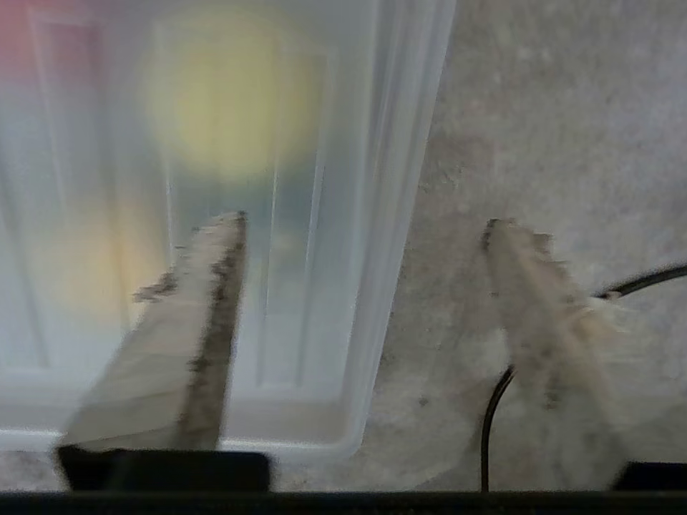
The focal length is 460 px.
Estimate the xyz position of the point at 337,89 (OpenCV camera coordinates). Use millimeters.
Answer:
(-3, -81, 221)

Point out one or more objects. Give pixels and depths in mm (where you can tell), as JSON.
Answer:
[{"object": "thin black cable", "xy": [670, 275]}, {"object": "box", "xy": [369, 214], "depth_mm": 257}]

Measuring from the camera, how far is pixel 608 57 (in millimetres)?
237

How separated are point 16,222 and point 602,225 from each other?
0.322 meters

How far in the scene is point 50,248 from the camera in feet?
0.721

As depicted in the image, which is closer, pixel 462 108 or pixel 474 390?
pixel 462 108

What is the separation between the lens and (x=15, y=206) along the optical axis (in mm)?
210

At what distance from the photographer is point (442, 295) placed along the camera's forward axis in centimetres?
29.2

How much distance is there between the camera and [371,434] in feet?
1.144

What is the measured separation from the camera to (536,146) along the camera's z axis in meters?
0.254

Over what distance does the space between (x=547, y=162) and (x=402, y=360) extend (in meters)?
0.153

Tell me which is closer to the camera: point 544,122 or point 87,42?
point 87,42

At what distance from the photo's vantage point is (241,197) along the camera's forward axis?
9.25 inches

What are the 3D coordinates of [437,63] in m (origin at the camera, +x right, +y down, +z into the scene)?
(0.045, -0.094, 0.224)

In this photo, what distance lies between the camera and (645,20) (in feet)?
0.755

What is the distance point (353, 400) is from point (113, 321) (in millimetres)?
166

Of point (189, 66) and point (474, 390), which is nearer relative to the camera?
point (189, 66)

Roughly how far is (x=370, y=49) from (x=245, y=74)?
5.9 cm
